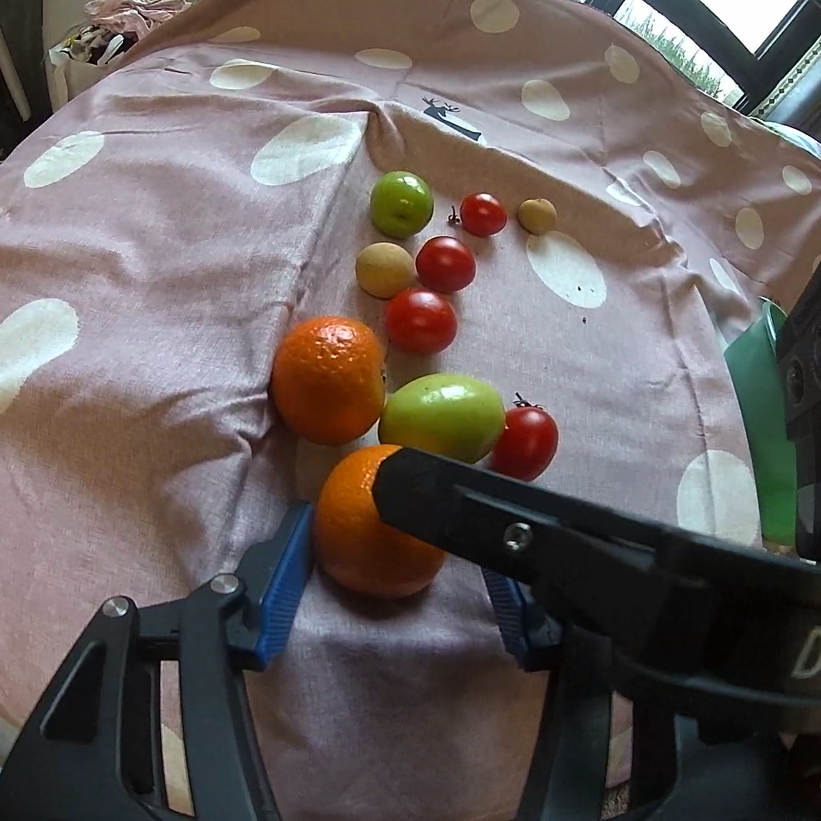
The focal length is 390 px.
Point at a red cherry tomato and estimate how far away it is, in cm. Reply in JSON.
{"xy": [419, 317], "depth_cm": 15.2}
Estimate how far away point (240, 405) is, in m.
0.104
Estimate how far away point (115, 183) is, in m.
0.155
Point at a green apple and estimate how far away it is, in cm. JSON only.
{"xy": [401, 203], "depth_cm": 17.4}
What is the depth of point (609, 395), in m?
0.194
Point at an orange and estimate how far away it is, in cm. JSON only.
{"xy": [360, 551], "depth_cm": 9.3}
